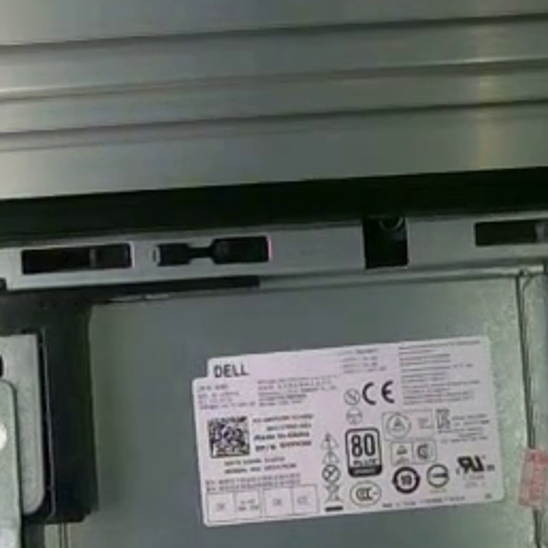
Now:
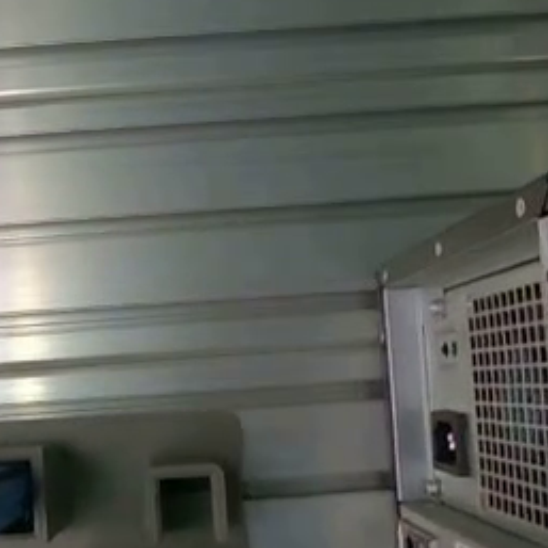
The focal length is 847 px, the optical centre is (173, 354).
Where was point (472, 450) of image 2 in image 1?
hidden
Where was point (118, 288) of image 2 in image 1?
out of view
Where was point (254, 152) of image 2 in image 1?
out of view
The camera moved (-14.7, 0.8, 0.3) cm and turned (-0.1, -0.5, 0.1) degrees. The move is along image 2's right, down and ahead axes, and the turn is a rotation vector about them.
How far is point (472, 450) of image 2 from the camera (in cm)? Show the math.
Same point in image 1: hidden, so can't triangulate
Depth by eye ≈ 30.9 cm
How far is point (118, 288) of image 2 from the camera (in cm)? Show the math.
Same point in image 1: out of view, so can't triangulate
Depth by eye ≈ 37.3 cm
